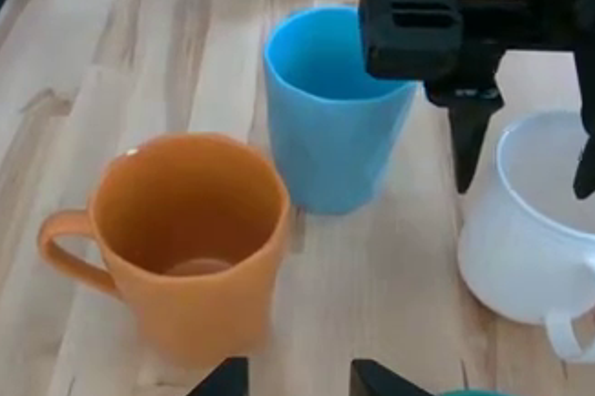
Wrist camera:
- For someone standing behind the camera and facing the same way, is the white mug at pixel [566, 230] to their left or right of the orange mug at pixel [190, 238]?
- Right
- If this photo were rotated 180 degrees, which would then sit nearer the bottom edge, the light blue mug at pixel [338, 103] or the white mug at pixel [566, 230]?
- The light blue mug
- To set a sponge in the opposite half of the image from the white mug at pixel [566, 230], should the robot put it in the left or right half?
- Left
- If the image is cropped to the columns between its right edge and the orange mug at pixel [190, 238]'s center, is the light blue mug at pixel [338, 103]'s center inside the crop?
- Yes
